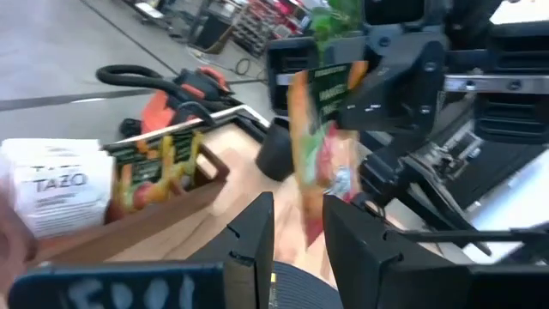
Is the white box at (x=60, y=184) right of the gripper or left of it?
left
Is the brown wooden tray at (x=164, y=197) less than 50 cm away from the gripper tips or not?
yes
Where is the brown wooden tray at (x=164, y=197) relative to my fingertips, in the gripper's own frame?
left by 14.1 cm; down by 9.8 cm; forward by 18.8 cm
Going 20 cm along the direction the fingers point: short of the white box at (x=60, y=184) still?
no
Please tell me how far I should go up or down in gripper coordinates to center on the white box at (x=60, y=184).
down by 3.8 cm
